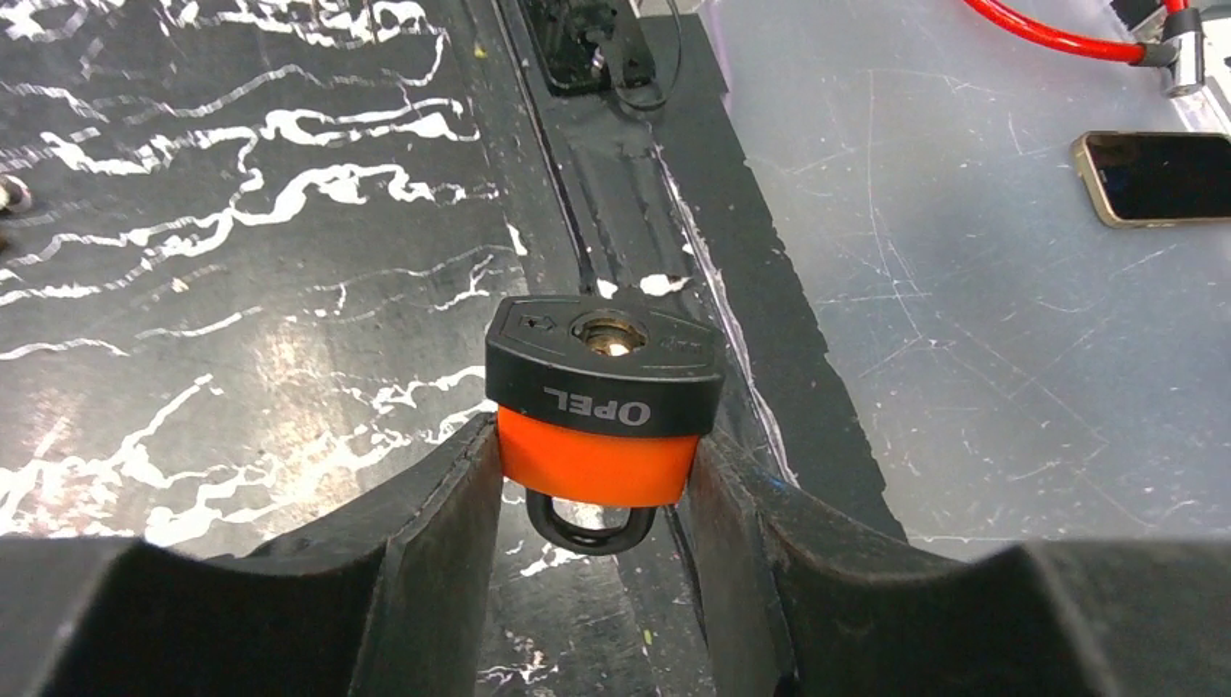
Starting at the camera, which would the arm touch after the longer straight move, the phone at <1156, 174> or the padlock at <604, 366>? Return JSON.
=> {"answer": "the phone"}
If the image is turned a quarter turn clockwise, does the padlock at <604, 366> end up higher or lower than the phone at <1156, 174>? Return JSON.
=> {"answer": "higher"}
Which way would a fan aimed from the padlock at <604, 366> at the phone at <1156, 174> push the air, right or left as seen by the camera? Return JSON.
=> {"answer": "right"}
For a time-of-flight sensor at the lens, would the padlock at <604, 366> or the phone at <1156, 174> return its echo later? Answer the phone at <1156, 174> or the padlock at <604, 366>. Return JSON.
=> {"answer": "the phone"}
